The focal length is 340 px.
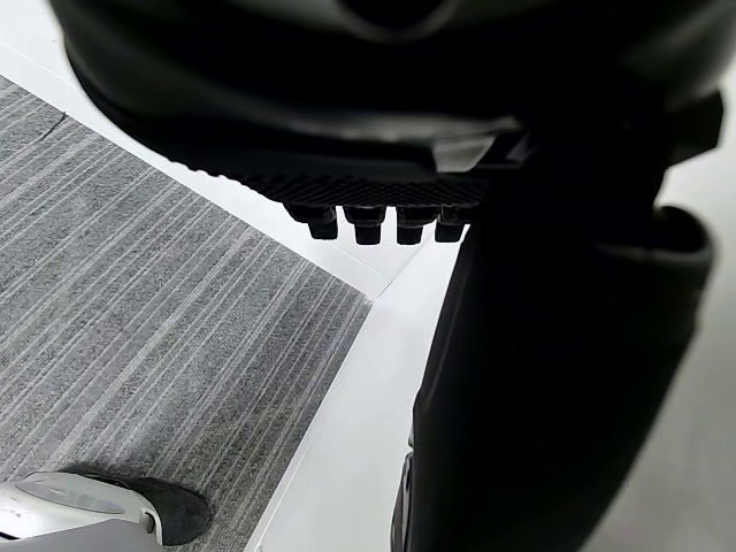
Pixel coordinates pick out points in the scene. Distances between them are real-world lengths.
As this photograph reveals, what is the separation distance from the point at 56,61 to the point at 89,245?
312 mm

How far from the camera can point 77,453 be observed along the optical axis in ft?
1.466

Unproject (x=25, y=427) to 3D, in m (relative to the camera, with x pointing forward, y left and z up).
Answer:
(0.432, 0.460, -0.173)

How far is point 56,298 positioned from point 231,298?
232 millimetres

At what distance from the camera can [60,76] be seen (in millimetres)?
561

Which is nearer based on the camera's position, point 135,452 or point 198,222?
point 135,452

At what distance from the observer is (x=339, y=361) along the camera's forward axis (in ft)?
2.091

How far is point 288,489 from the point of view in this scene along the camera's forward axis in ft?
1.521

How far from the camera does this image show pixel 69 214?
1.760ft

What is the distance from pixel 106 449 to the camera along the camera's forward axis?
0.461 metres

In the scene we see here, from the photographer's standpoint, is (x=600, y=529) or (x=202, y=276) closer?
(x=600, y=529)

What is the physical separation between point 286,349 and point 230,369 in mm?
95

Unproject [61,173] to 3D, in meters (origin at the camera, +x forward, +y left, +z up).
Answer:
(0.551, 0.522, 0.194)

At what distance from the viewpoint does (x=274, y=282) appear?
639 mm

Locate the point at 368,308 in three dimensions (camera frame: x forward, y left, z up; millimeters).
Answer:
(694, 31, -32)

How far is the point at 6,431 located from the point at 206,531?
11.20 inches

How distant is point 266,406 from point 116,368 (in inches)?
8.56

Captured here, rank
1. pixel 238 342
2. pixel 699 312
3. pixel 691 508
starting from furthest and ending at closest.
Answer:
1. pixel 238 342
2. pixel 699 312
3. pixel 691 508

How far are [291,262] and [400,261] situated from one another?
233 millimetres

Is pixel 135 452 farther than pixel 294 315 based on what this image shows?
No

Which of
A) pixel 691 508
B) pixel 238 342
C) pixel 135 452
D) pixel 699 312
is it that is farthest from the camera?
pixel 238 342

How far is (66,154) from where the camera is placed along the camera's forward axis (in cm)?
56.4

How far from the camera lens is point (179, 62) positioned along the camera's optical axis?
3.9 cm
